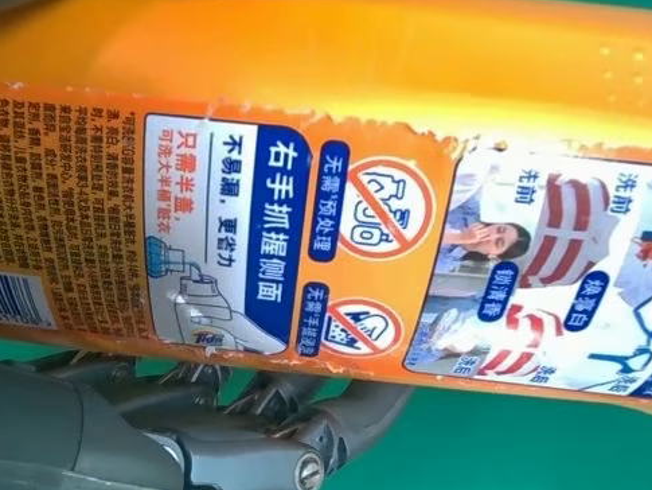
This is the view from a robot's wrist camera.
the small-print back label @ (343, 259) z-depth:
10.2 cm
the spot at (559, 143) z-depth:
9.5 cm
the spot at (159, 81) z-depth:
9.2 cm
the spot at (522, 92) z-depth:
9.6 cm
